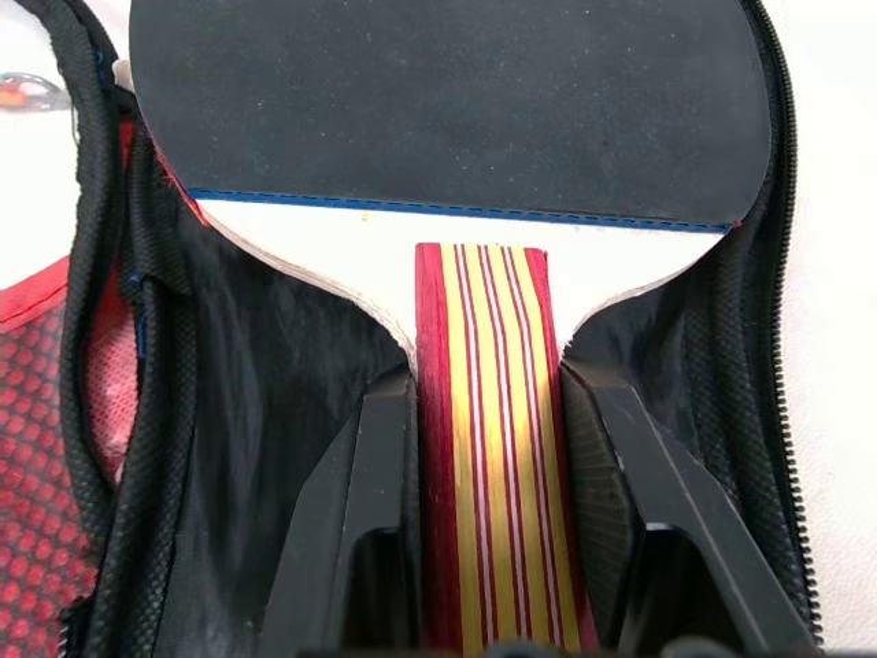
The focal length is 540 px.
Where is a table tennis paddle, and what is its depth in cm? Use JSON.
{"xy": [351, 137], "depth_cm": 11.1}
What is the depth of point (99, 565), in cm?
10.1
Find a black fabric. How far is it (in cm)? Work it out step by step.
Position in the image: (583, 108)
Edge pixels: (144, 113), (768, 113)
Apparent size = 768 - 144 = 624 px
Real size ~ 14.7 cm
Distance = focal length * real size / apparent size = 540 * 14.7 / 624 = 12.7 cm
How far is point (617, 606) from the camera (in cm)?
6.4
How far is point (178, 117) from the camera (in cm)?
10.6
